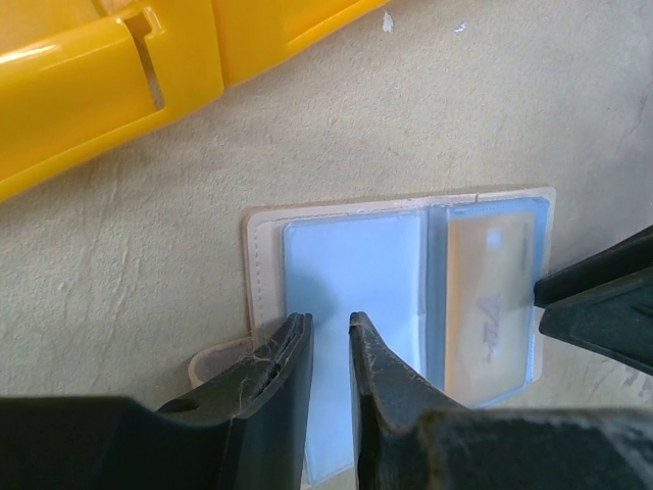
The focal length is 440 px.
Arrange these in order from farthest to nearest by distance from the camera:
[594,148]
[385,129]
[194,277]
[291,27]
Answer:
[594,148], [385,129], [194,277], [291,27]

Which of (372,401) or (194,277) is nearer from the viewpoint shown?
(372,401)

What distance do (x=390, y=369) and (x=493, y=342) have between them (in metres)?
0.138

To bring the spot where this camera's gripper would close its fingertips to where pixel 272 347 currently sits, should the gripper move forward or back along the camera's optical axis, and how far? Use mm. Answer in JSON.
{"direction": "back", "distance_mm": 42}

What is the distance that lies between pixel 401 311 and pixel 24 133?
0.451 feet

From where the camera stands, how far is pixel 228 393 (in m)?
0.079

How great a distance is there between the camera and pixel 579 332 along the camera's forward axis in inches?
6.96

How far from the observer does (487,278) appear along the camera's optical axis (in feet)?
0.662

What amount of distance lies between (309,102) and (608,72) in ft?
0.600

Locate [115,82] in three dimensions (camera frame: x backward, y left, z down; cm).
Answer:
(-8.9, 4.1, -3.2)

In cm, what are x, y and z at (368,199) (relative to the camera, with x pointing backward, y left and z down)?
(-16.6, -1.6, -1.7)

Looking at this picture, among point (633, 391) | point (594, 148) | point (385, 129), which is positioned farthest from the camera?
point (633, 391)

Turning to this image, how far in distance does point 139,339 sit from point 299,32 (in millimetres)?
98

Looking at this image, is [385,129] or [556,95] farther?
[556,95]

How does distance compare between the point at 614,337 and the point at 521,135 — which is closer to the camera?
the point at 614,337

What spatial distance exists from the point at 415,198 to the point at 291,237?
56 millimetres

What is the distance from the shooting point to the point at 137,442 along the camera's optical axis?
0.117 ft

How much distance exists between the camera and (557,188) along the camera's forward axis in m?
0.220

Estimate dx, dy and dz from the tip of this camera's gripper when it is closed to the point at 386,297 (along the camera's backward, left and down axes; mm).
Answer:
(-27, -23, -5)

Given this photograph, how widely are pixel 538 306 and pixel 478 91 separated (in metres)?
0.108

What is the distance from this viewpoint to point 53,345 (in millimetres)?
124

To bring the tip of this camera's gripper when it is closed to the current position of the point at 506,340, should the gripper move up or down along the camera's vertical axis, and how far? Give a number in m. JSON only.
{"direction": "down", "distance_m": 0.022}

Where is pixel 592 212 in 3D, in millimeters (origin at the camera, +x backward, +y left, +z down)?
(-238, -150, -18)

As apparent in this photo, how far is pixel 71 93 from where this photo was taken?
0.278 ft

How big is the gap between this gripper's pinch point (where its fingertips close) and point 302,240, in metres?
0.030

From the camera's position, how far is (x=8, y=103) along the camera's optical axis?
0.261 ft

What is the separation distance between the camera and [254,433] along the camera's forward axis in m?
0.061
